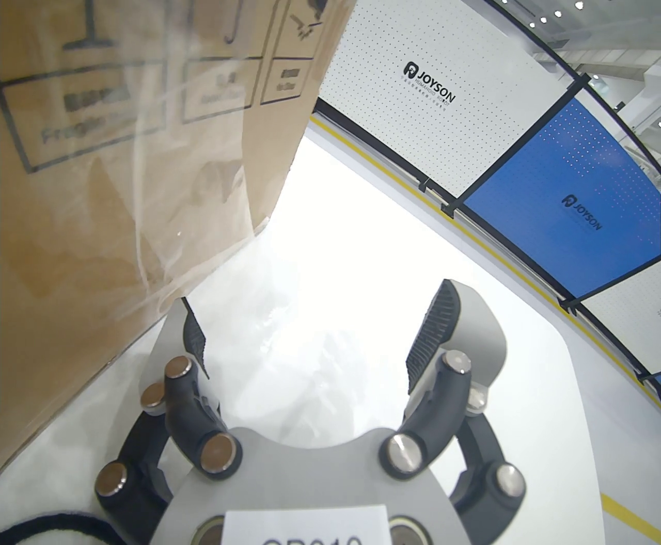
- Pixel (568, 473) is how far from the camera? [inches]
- 7.7 in
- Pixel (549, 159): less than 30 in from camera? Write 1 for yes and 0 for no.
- 0
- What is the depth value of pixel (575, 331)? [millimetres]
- 1799 mm
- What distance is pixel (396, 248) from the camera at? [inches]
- 10.3 in
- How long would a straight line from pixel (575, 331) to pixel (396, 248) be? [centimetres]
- 247.2 cm
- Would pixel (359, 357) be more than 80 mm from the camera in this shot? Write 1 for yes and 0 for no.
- 1
